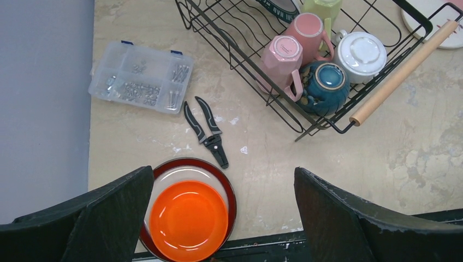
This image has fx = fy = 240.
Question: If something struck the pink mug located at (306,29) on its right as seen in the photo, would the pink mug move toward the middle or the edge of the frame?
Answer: the middle

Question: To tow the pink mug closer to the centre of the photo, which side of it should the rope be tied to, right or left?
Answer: left

